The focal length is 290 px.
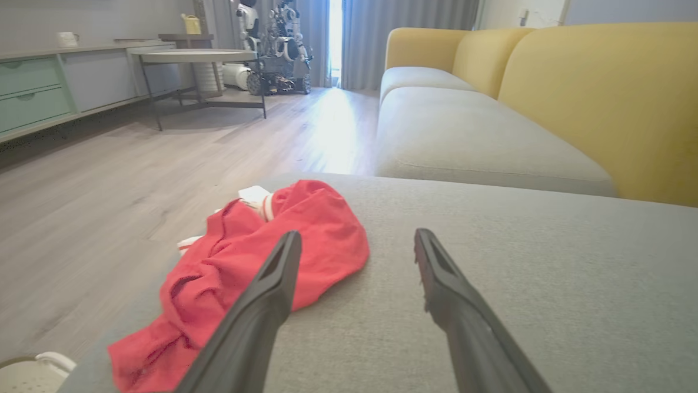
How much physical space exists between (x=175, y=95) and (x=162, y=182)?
1.60 meters

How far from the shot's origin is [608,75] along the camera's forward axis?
2.517ft

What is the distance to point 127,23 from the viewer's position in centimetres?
232.9

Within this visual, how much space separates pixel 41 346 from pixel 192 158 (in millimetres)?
1106

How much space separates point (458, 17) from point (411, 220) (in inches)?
150.35

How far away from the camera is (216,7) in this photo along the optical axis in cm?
341.7

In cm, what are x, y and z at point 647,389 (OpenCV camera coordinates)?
(22.5, 14.4, 18.8)

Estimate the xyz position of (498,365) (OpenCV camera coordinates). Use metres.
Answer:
(0.030, 0.034, 0.054)

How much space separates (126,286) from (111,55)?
1897 mm

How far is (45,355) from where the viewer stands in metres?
0.41

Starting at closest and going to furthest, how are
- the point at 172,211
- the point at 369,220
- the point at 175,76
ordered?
the point at 369,220 → the point at 172,211 → the point at 175,76

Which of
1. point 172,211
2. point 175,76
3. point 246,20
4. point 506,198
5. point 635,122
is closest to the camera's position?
point 506,198

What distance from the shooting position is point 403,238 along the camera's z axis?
339 millimetres

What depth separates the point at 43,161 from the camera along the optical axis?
1.48 metres

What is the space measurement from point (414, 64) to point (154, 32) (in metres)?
2.38

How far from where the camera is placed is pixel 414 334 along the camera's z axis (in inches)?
9.11

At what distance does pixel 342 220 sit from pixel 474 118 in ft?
2.71

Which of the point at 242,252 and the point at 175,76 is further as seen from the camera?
the point at 175,76

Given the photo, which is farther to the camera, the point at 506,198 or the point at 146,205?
the point at 146,205

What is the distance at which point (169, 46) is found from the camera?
240.8 centimetres

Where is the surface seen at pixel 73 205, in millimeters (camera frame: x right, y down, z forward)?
(-1085, 34, 1110)

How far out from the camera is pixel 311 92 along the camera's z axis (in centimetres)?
342.5

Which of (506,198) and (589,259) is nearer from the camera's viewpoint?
(589,259)
